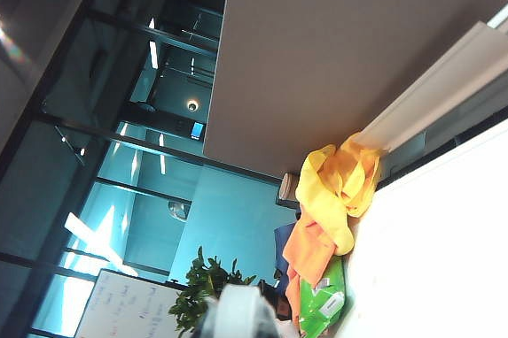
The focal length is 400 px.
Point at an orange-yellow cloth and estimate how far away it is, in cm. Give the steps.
Pixel: (339, 178)
Edges: (293, 313), (353, 135)
Size in pixels = sqrt((353 - 293)^2 + (313 - 135)^2) = 188 px
Physical size: about 36.5 cm
Depth = focal length * physical size / size in pixels = 400 * 36.5 / 188 = 77.7 cm
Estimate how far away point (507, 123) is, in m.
0.45
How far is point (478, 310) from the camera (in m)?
0.41
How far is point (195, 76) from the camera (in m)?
5.17
